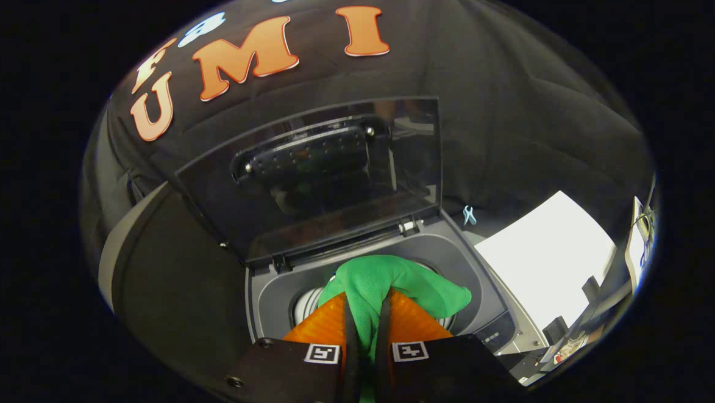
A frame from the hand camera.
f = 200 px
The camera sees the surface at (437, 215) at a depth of 31.7 cm.
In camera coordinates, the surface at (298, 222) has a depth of 27.0 cm.
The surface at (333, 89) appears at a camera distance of 58.1 cm.
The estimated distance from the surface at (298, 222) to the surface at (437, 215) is 22.2 cm.
